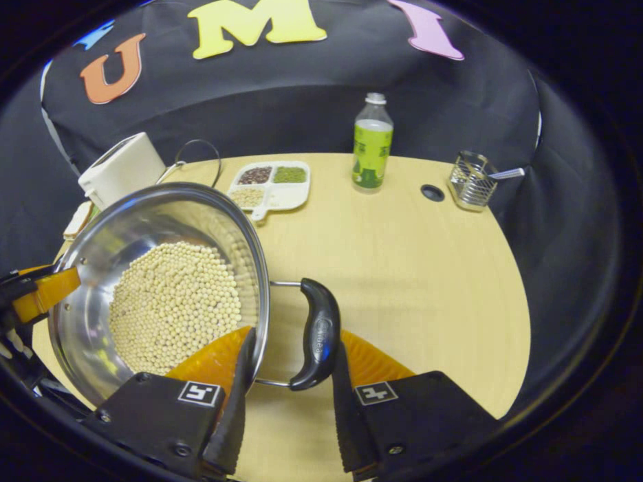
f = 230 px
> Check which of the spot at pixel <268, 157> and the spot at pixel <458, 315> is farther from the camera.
the spot at pixel <268, 157>
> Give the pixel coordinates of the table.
<408, 267>
